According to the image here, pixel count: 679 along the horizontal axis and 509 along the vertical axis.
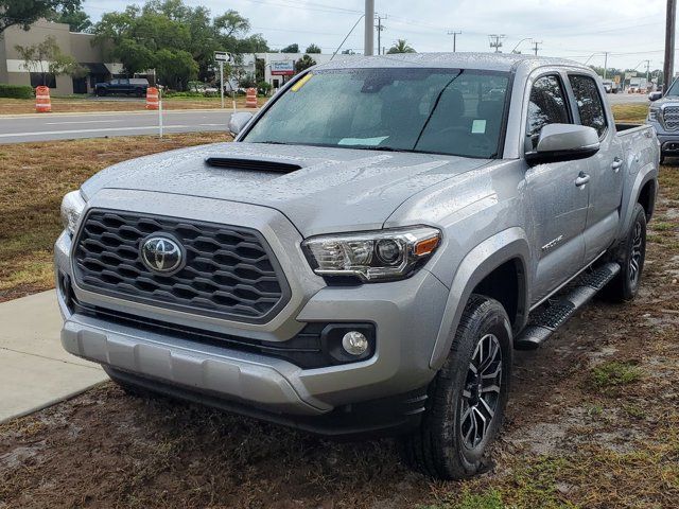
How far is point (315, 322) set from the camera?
2.85m

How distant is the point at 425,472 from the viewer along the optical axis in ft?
11.1

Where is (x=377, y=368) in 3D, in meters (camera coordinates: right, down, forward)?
(0.14, 0.42, 2.82)

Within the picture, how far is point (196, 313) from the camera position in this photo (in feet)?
9.84

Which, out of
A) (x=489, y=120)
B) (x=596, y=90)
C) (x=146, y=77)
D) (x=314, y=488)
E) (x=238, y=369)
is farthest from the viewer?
(x=146, y=77)

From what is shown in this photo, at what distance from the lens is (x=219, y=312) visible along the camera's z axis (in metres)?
2.96

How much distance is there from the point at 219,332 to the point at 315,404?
1.55ft

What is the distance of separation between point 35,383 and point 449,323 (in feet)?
8.97

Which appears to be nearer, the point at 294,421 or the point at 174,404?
the point at 294,421

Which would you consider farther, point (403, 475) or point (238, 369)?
point (403, 475)

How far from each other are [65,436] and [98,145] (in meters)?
12.4

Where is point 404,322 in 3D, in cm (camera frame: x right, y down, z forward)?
(24, 25, 282)

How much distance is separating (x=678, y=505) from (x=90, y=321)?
2655 millimetres

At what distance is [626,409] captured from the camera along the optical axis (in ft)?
13.8

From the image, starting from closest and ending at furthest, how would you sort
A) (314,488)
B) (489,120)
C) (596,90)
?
1. (314,488)
2. (489,120)
3. (596,90)

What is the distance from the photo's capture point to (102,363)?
325cm

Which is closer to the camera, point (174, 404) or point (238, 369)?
point (238, 369)

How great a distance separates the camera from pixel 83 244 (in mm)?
3326

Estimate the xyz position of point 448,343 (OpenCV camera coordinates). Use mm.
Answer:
(430, 351, 3016)

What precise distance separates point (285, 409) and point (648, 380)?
2718mm

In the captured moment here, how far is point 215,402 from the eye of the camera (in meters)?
3.10

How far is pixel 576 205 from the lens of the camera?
4.57m

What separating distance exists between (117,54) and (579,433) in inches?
3083
